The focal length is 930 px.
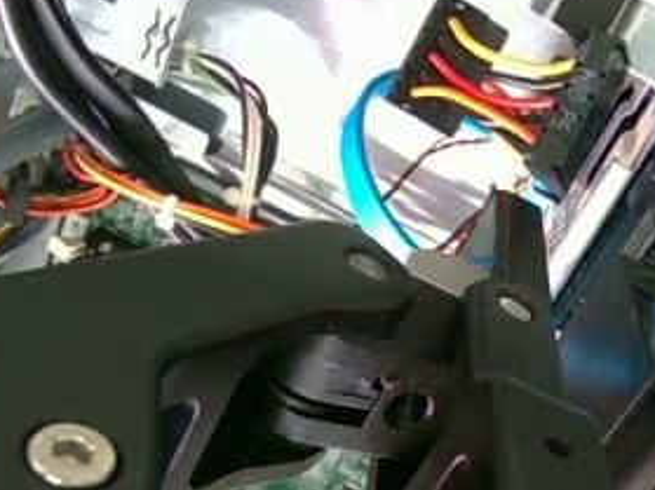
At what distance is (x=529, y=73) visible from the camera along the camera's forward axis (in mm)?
154

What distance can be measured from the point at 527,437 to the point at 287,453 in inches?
1.36

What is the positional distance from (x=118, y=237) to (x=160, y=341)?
294 mm

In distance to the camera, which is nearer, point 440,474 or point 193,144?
point 440,474

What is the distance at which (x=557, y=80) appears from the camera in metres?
0.152

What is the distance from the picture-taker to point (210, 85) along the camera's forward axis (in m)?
0.352

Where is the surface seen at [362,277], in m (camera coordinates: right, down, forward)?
(0.004, 0.004, 0.111)

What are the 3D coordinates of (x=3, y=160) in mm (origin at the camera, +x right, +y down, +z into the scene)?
(-94, -24, 297)

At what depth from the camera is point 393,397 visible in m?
0.109

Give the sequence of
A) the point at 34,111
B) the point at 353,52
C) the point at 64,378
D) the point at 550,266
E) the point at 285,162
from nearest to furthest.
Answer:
the point at 64,378
the point at 550,266
the point at 34,111
the point at 353,52
the point at 285,162

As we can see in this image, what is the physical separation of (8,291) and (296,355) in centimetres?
3.2

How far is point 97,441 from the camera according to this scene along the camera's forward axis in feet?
0.240

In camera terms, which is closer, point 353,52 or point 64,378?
point 64,378

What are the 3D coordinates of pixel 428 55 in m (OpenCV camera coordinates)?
(0.020, -0.037, 0.184)

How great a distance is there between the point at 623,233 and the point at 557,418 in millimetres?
100

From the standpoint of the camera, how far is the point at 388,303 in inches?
4.32

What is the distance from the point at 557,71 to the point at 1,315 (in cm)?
10.0

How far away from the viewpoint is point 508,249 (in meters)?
0.136

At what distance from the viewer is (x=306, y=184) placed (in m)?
0.364

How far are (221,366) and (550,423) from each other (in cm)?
3.3

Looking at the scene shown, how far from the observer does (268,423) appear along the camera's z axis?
0.355ft

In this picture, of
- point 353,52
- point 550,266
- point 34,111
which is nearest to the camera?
point 550,266

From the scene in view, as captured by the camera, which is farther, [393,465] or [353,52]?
[353,52]
